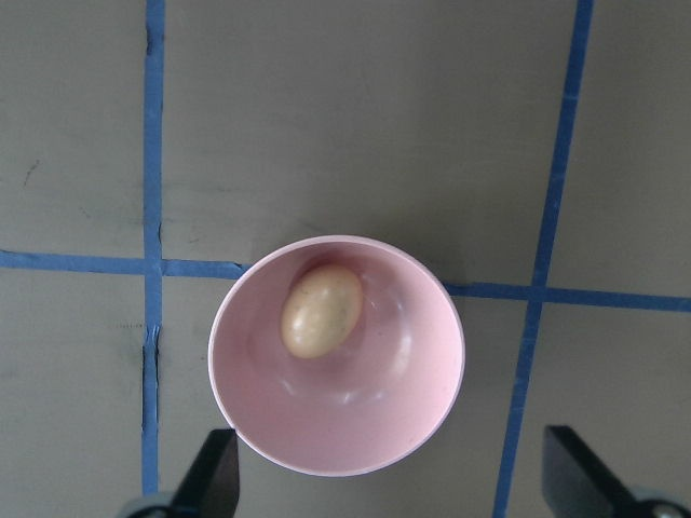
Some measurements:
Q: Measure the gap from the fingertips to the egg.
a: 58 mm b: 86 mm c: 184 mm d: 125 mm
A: d: 125 mm
